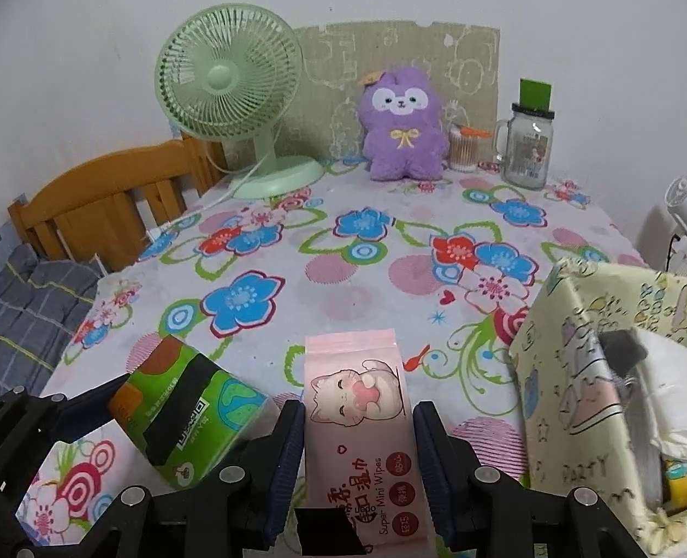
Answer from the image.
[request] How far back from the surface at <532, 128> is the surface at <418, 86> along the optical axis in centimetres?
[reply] 6.9 centimetres
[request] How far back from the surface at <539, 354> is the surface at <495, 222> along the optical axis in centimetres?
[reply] 22.9 centimetres
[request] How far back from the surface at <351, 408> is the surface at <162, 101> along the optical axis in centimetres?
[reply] 28.4 centimetres
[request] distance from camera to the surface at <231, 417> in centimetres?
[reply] 11.6 centimetres
